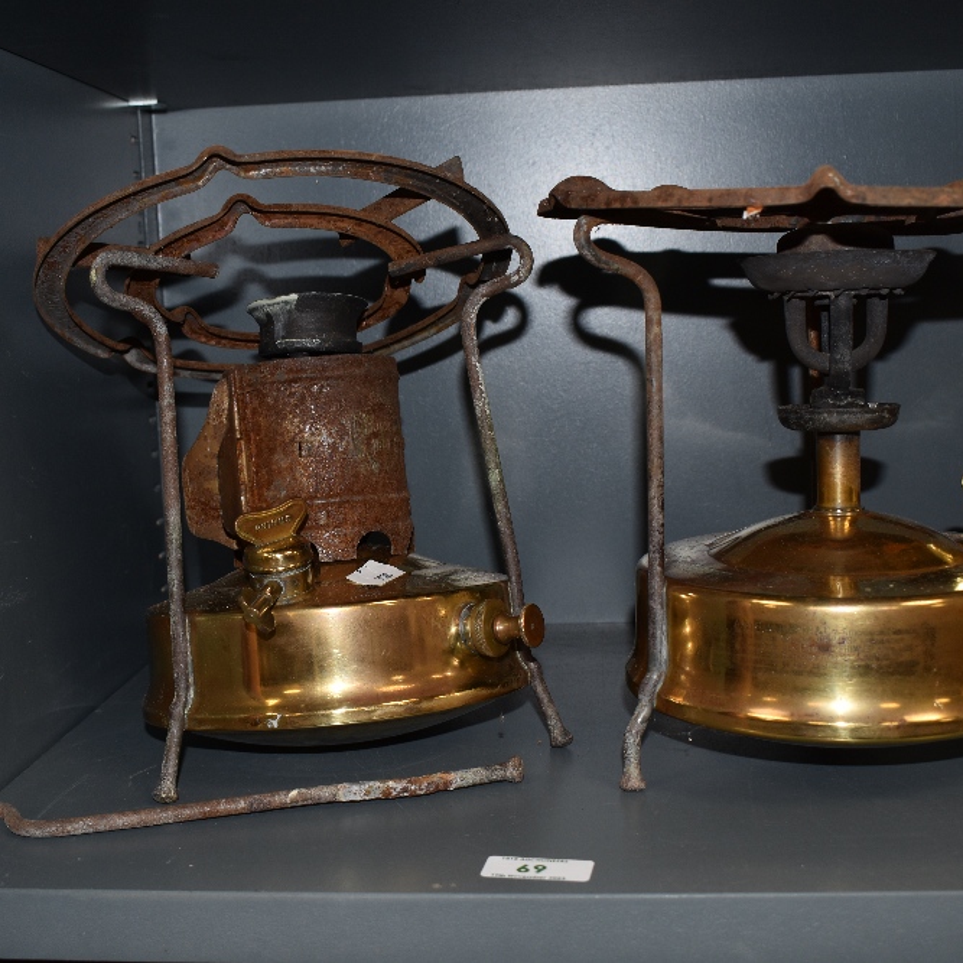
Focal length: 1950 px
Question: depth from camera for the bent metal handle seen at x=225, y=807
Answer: Approximately 80.3 cm

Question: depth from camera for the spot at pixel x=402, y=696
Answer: Approximately 81.9 cm

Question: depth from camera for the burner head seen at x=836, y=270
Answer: Approximately 81.2 cm

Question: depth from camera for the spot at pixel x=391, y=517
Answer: Approximately 89.3 cm

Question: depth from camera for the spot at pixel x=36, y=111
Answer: Approximately 92.8 cm

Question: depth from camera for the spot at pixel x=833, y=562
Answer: Approximately 81.7 cm

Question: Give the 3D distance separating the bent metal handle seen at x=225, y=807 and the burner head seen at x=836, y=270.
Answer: Approximately 33.7 cm

